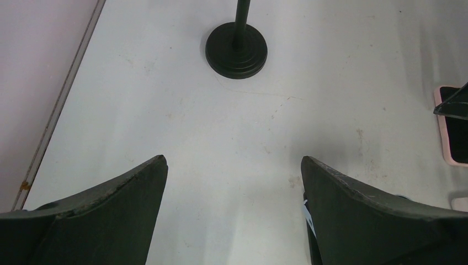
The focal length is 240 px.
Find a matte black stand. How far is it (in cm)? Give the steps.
Position in the image: (236, 51)
Edges: (205, 53), (259, 32)
Apparent size = sqrt((259 - 205)^2 + (53 - 32)^2) = 58 px
Real size: about 10.7 cm
Distance = focal length * real size / apparent size = 240 * 10.7 / 58 = 44.3 cm
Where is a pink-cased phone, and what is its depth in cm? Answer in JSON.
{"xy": [437, 97], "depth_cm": 43.8}
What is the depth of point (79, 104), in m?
0.386
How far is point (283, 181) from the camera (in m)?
0.379
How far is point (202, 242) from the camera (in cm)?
34.5
